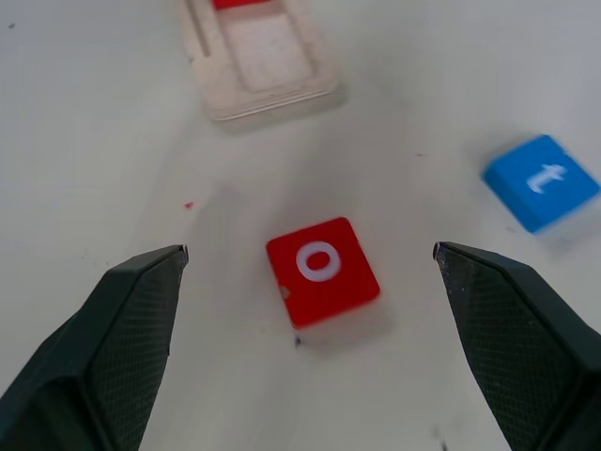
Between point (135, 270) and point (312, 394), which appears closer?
point (135, 270)

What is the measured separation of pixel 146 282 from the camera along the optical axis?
0.075m

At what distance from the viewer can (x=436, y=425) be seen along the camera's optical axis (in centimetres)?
11.8

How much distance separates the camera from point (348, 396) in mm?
123

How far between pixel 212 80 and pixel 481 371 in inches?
6.02

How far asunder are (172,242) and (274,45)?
0.104 metres

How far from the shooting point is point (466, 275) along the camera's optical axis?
9.0 centimetres

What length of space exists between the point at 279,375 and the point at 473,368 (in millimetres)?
63

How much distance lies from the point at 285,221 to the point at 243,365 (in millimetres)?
56

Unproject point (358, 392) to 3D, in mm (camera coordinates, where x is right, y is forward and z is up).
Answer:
(21, 123, -56)

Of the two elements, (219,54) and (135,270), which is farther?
(219,54)

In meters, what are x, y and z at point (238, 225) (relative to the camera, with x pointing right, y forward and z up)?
(-0.023, 0.148, 0.000)

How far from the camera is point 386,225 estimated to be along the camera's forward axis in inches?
5.81

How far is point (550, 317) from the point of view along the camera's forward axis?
2.50 inches

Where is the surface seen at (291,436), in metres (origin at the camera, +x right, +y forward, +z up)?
(-0.001, 0.120, -0.069)

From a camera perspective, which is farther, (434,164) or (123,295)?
(434,164)

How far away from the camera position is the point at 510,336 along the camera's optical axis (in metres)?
0.071

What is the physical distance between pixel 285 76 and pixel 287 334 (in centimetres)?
11.5

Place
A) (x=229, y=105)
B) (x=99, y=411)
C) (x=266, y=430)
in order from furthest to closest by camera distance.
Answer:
1. (x=229, y=105)
2. (x=266, y=430)
3. (x=99, y=411)

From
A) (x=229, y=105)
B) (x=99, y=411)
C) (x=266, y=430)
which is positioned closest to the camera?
(x=99, y=411)

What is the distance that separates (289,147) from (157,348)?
105 mm

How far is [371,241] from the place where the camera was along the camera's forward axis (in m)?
0.143

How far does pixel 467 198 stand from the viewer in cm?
15.5
